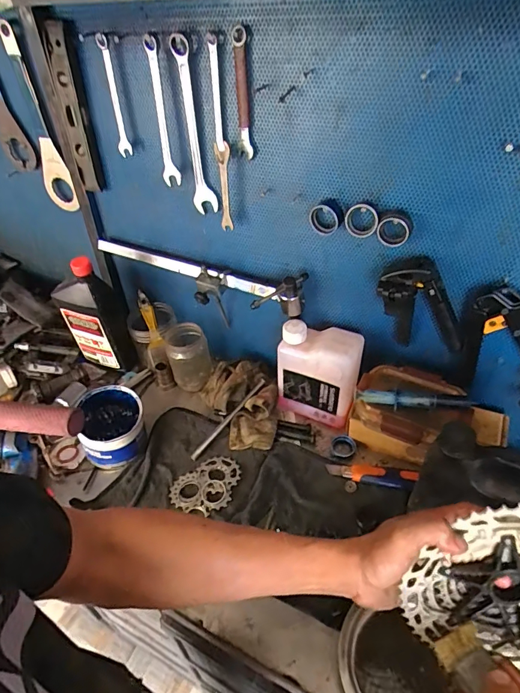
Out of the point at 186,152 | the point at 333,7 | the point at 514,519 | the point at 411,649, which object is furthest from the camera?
the point at 186,152

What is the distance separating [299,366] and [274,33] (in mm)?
420

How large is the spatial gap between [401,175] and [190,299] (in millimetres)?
424

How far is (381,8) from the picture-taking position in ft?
1.283

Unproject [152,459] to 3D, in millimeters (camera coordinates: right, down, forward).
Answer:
(-173, 181, 667)

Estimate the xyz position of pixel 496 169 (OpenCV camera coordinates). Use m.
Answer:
(0.248, -0.186, 0.435)

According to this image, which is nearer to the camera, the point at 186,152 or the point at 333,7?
the point at 333,7

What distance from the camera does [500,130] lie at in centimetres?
41.3

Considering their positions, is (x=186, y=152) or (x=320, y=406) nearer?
(x=186, y=152)

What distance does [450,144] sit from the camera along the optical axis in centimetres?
44.2

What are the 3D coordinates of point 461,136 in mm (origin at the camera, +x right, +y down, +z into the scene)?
(210, -219, 433)

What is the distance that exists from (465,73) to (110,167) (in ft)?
1.656

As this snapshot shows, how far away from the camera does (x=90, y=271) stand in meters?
0.658

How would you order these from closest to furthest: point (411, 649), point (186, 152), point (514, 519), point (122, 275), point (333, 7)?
point (514, 519) < point (333, 7) < point (411, 649) < point (186, 152) < point (122, 275)

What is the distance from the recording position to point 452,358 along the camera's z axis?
1.919ft

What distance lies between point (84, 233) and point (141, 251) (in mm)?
140

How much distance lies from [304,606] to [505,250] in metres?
0.488

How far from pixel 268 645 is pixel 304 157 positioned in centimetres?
58.8

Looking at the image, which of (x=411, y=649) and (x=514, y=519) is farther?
(x=411, y=649)

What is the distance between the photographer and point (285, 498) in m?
0.612

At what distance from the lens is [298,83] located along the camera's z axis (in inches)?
18.43

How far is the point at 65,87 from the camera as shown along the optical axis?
0.587 meters

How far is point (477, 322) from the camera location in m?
0.532
